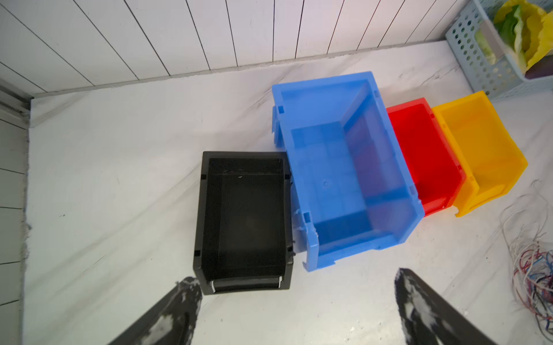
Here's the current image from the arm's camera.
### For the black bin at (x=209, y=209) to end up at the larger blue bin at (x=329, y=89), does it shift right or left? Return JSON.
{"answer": "right"}

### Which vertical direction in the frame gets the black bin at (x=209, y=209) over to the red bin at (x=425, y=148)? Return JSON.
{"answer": "up"}

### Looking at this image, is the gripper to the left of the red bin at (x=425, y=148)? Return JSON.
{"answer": true}

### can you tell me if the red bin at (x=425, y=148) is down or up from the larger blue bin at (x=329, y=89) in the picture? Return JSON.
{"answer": "down"}

